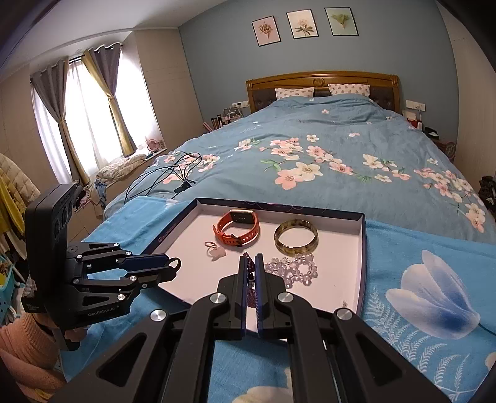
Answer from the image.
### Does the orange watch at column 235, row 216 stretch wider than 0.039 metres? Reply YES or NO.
YES

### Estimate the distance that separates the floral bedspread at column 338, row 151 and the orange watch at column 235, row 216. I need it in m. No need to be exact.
0.60 metres

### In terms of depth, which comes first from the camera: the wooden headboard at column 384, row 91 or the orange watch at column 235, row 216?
the orange watch

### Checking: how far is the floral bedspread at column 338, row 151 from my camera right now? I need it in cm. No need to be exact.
69 centimetres

